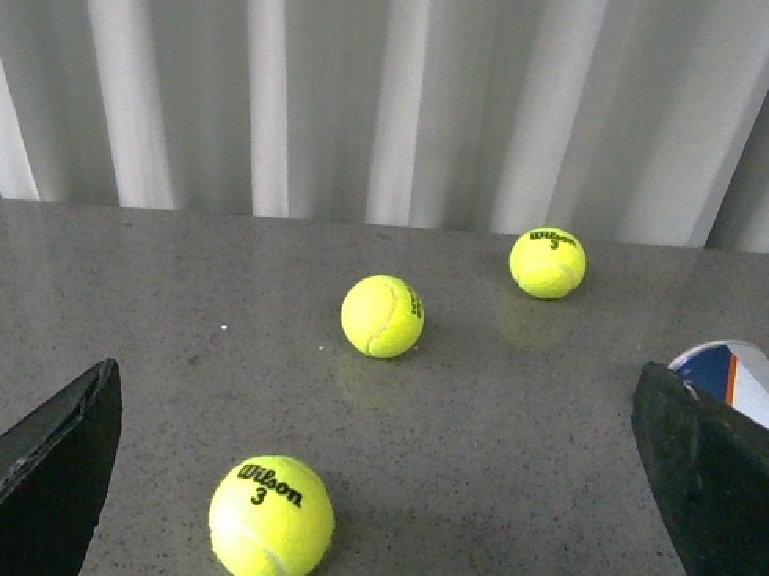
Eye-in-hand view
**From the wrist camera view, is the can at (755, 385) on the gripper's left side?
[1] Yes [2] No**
2

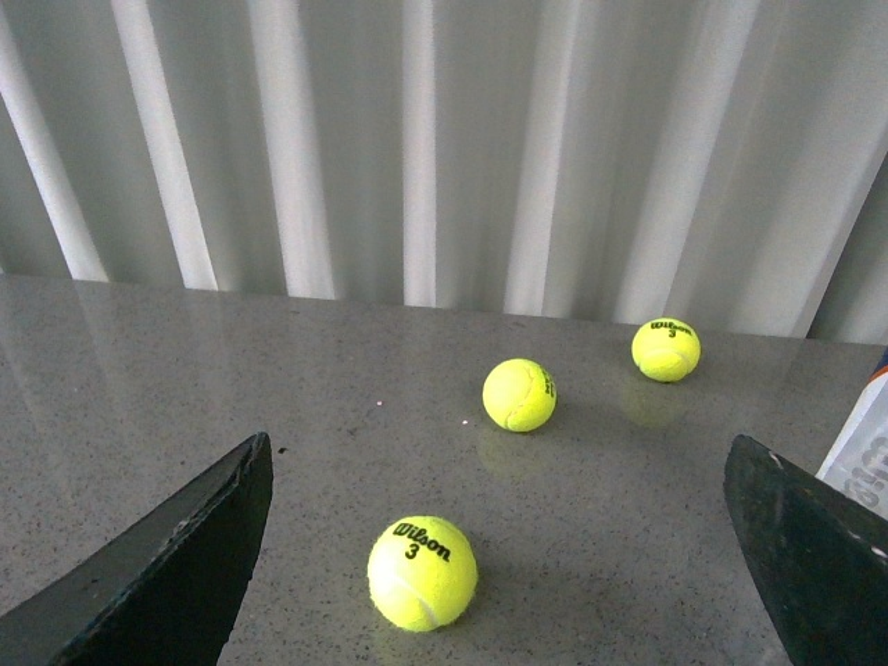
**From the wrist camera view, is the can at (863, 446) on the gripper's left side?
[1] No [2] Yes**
1

